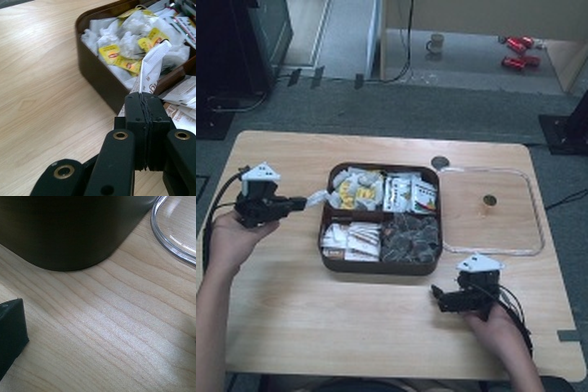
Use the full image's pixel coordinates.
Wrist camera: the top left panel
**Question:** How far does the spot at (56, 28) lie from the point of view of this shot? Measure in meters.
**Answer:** Roughly 0.299 m

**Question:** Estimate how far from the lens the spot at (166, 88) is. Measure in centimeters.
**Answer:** Roughly 22.4 cm

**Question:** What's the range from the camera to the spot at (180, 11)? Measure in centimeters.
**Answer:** Roughly 26.9 cm

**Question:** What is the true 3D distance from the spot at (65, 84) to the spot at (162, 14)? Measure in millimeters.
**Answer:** Roughly 174 mm

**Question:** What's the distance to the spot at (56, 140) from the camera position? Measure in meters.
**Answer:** Roughly 0.205 m

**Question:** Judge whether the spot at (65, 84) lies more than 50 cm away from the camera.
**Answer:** No

